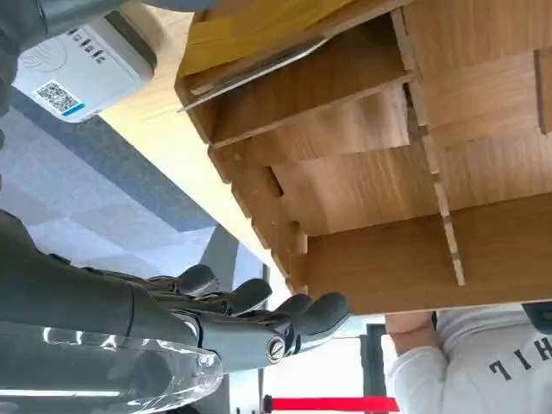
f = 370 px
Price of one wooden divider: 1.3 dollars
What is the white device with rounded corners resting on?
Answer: It is resting on a pale wood surface.
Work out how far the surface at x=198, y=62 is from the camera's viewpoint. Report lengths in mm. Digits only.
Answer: 180
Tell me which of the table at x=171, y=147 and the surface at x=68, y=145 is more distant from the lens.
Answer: surface at x=68, y=145
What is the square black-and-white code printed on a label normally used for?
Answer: Scanning to read information
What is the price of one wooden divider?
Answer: One wooden divider costs 1.3 dollars.
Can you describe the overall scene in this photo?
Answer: A dark robotic hand reaches in beside a wooden structure divided into compartments. A white device with a printed label rests on a pale wood surface, with grey-blue carpet below. Part of a person in a white shirt and a red bar can be seen near the bottom.
